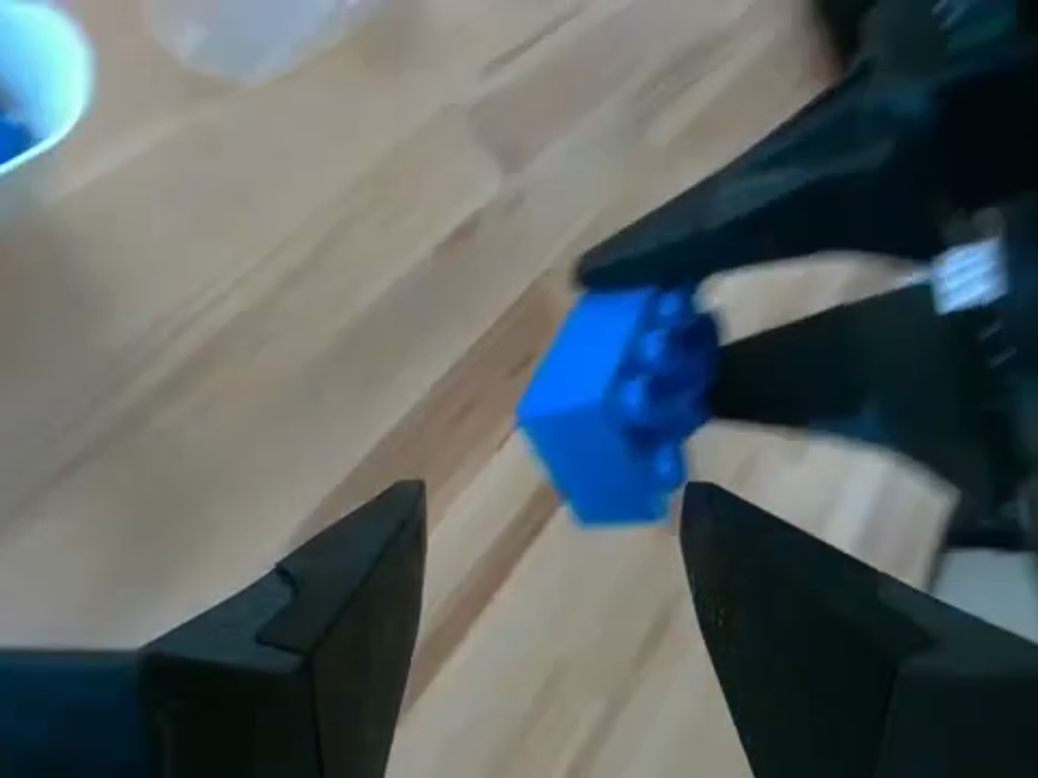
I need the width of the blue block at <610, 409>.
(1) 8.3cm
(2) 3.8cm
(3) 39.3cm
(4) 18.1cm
(2)
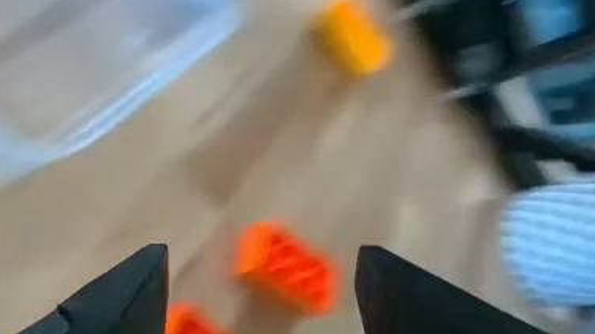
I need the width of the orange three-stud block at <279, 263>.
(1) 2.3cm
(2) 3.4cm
(2)
